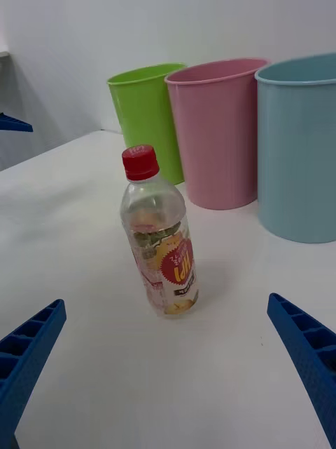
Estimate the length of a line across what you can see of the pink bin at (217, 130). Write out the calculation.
Actual span ≈ 26.4 cm
Edge pixels: (214, 61), (242, 205)
Apparent span = √((242 - 214)² + (205 - 61)²) = 147 px
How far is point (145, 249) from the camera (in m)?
0.277
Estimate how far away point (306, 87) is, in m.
0.284
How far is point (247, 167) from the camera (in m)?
0.460
